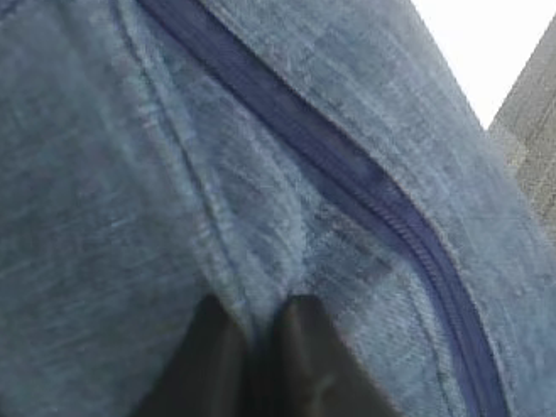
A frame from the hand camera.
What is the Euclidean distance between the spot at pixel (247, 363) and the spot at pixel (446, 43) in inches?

18 inches

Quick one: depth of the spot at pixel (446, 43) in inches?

20 inches

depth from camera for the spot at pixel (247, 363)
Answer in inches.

4 inches

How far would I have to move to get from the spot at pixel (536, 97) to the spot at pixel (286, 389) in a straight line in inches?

58 inches

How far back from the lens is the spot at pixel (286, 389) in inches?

4 inches

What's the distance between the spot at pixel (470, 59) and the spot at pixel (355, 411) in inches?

18 inches

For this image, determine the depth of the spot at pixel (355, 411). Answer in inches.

3 inches

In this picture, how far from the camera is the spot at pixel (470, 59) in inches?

21 inches

